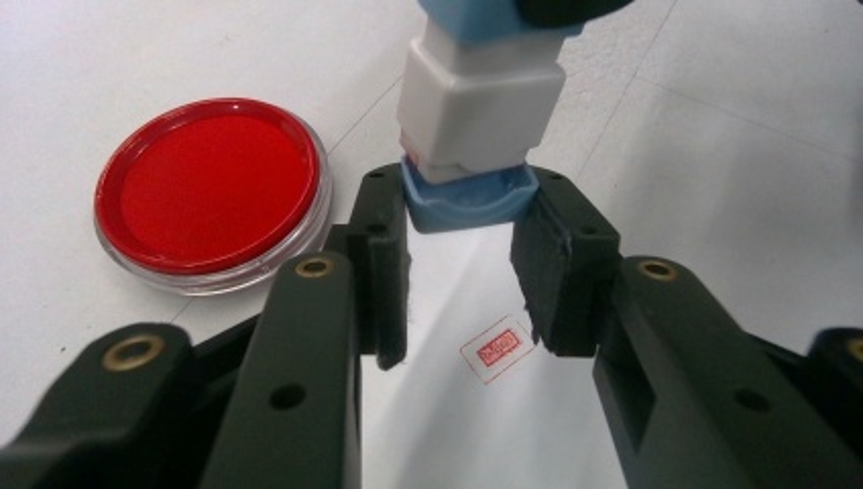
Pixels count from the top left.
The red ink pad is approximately 8 cm in width.
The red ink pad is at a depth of 15 cm.
